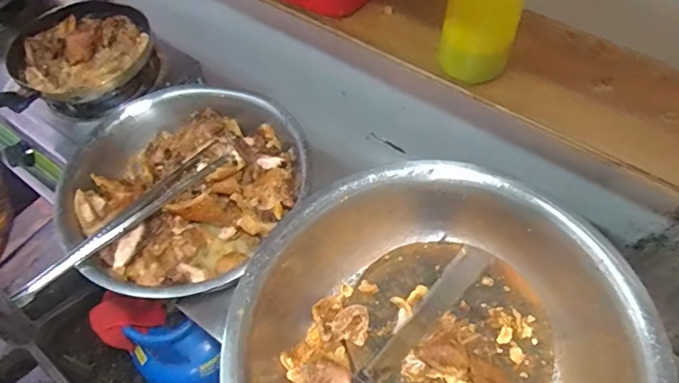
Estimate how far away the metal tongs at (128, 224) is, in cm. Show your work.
Edge pixels: (15, 304), (225, 153)
Real size ≈ 41.0 cm
Apparent size = √((225 − 15)² + (304 − 153)²) = 259 px
Focal length ≈ 500 px
Depth = focal length × real size / apparent size = 500 × 41.0 / 259 = 79.2 cm
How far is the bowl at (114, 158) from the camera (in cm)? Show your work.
Edge pixels: (56, 191), (308, 191)
Real size ≈ 44.1 cm
Apparent size = 308 − 56 = 252 px
Depth = focal length × real size / apparent size = 500 × 44.1 / 252 = 87.5 cm
